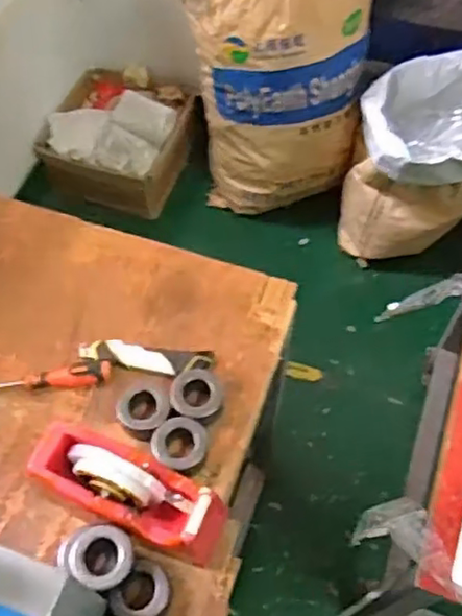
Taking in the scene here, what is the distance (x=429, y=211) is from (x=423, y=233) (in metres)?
0.054

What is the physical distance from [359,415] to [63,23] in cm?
112.7

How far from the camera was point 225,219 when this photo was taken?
1757 millimetres

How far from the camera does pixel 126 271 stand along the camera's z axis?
91.2cm

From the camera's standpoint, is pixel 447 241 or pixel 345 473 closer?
pixel 345 473

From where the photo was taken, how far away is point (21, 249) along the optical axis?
3.046 feet

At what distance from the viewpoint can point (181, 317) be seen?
0.872 meters

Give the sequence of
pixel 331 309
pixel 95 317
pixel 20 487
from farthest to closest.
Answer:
pixel 331 309
pixel 95 317
pixel 20 487

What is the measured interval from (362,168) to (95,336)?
2.948 feet

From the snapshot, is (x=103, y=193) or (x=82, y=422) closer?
(x=82, y=422)

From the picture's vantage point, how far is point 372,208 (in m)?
1.555

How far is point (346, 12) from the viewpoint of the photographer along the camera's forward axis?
1.349 m

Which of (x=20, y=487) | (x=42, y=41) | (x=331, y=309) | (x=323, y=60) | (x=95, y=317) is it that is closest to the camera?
(x=20, y=487)

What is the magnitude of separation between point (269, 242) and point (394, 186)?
36.9 centimetres

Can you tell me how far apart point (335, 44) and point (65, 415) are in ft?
3.171

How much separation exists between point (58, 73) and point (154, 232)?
1.481 feet

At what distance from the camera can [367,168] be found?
1529 mm

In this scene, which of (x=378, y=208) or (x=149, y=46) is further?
(x=149, y=46)

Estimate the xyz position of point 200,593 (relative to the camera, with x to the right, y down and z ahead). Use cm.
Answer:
(-3.1, 29.6, 71.5)

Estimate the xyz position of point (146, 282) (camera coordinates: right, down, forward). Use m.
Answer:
(-0.112, -0.034, 0.903)

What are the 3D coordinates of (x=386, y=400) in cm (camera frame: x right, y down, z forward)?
(33.6, 19.9, 146.3)

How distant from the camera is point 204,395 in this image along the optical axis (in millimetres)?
823

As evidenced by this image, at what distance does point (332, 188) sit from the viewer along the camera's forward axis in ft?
5.432
